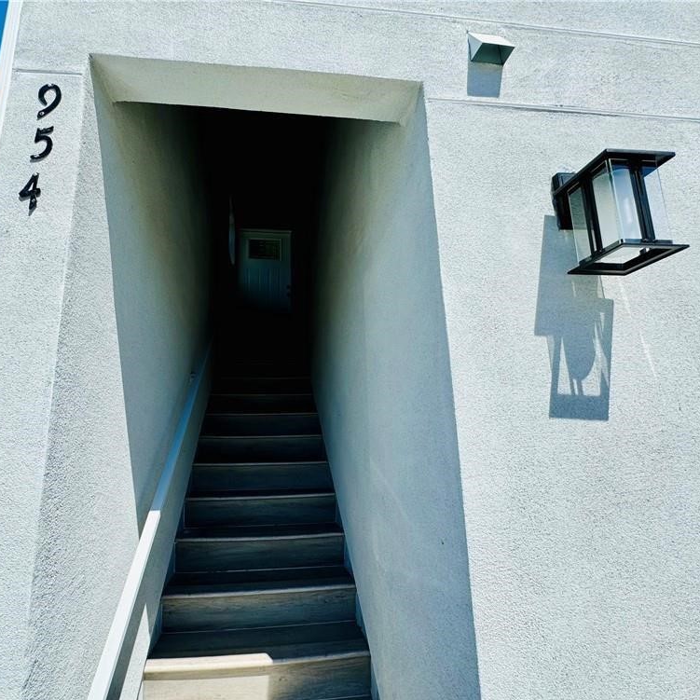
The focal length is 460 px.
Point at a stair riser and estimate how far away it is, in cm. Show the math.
Position in the image: (257, 609)
Endpoints: (161, 617), (354, 603)
Size in pixels = √((354 - 161)² + (617 - 603)²) = 194 px
Physical size ≈ 81.9 cm
Distance = focal length × physical size / size in pixels = 460 × 81.9 / 194 = 194.2 cm
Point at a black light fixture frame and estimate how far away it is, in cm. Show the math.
Position in the image: (591, 212)
Endpoints: (597, 156), (630, 272)
Size in pixels = √((630 - 597)² + (272 - 156)²) = 121 px
Physical size ≈ 30.6 cm
Distance = focal length × physical size / size in pixels = 460 × 30.6 / 121 = 116.3 cm
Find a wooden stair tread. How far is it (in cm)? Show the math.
Position in the image: (260, 642)
Endpoints: (151, 651), (365, 638)
Size in pixels = √((365 - 151)² + (651 - 638)²) = 214 px
Physical size ≈ 86.0 cm
Distance = focal length × physical size / size in pixels = 460 × 86.0 / 214 = 184.9 cm
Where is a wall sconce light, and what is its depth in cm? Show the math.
Position in the image: (615, 212)
Endpoints: (607, 149), (624, 275)
Size in pixels = √((624 - 607)² + (275 - 149)²) = 127 px
Physical size ≈ 31.8 cm
Distance = focal length × physical size / size in pixels = 460 × 31.8 / 127 = 115.2 cm
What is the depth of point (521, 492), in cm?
115.6
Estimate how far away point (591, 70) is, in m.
1.36
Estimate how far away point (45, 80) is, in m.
1.26
